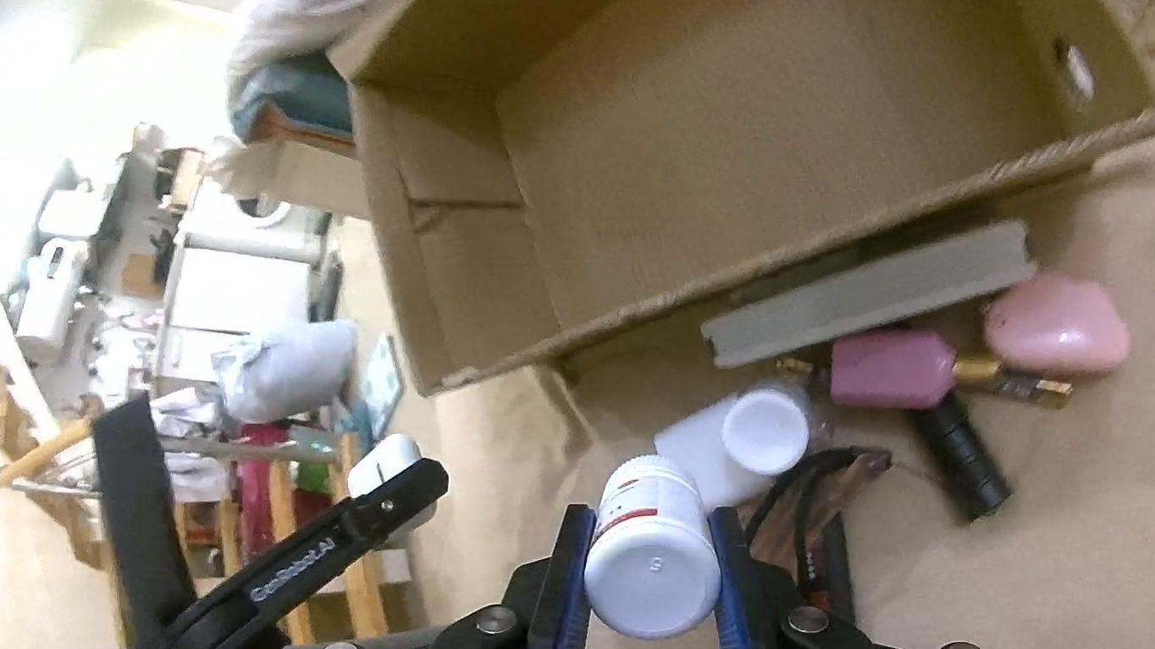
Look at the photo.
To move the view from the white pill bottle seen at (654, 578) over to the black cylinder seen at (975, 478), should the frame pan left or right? Right.
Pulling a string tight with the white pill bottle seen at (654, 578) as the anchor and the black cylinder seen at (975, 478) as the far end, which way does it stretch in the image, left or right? Right.
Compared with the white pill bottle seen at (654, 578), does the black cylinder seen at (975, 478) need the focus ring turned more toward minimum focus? No.
